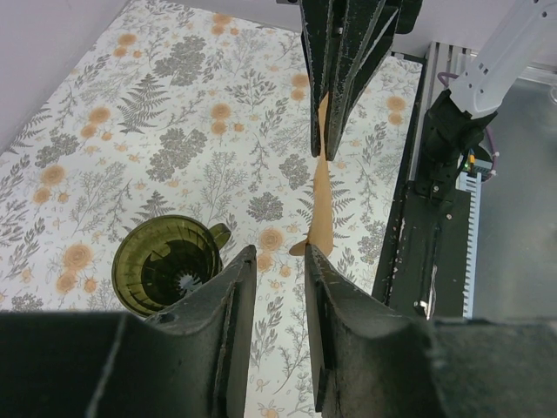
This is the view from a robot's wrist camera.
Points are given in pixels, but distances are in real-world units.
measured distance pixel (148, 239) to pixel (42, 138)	45 cm
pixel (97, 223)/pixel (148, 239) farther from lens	pixel (97, 223)
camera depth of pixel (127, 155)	63 cm
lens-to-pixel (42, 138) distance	64 cm
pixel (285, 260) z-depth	55 cm
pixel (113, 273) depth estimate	33 cm
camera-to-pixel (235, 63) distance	74 cm
